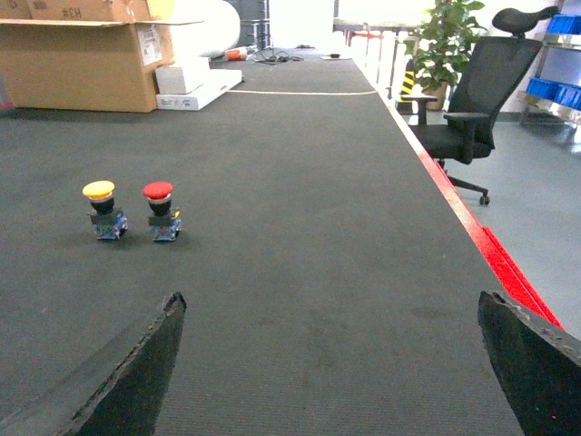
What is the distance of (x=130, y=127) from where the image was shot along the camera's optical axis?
99.7 cm

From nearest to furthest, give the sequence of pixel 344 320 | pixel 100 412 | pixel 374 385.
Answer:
pixel 100 412
pixel 374 385
pixel 344 320

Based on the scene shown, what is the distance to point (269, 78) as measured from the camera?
1659 millimetres

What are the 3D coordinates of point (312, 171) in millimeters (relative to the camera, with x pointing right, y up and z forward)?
(31, 113, 756)

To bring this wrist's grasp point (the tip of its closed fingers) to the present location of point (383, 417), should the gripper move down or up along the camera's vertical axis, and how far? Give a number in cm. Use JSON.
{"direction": "down", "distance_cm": 13.6}

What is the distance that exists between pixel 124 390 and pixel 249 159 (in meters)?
0.762

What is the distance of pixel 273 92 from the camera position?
1414 mm

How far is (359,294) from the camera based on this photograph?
1.400 feet

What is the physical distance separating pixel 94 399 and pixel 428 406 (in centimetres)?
31.1

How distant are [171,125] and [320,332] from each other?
0.833 m

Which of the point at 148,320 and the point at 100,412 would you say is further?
the point at 148,320

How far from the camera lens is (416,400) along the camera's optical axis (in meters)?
0.314

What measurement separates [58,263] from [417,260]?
469 millimetres

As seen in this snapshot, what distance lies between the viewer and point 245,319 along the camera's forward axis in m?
0.390

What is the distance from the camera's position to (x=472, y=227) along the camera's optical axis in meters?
0.570

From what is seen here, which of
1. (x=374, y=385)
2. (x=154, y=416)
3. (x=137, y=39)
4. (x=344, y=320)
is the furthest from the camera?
(x=137, y=39)

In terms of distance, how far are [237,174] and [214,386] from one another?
482mm

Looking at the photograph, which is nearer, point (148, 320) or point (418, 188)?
point (148, 320)

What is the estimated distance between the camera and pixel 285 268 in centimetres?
46.8

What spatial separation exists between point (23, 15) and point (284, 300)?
3.980 ft

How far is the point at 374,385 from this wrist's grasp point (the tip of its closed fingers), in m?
0.261

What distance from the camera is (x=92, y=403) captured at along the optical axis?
63 millimetres

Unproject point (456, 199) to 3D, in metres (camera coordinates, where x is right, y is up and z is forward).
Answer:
(0.284, 0.047, 0.653)

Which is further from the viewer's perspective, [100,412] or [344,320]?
[344,320]

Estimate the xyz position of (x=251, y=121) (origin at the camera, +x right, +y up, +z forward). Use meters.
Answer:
(-0.132, 0.303, 1.058)

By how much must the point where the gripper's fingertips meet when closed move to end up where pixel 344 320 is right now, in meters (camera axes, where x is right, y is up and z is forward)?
(0.041, -0.078, 0.290)

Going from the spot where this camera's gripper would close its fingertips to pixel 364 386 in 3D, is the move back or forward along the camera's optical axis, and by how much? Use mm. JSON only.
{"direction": "forward", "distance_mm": 223}
